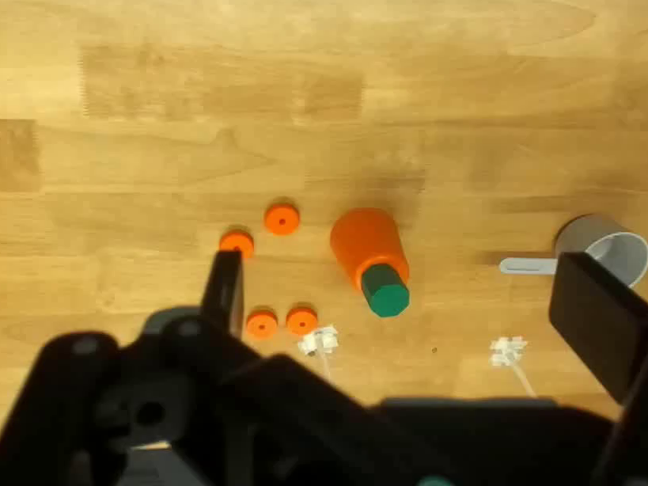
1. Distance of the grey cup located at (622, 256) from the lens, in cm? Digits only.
66.9
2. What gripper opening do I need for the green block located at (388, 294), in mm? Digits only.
50
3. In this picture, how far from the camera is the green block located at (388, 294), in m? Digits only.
0.534
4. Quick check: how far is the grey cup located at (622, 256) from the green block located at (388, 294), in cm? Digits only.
32.4
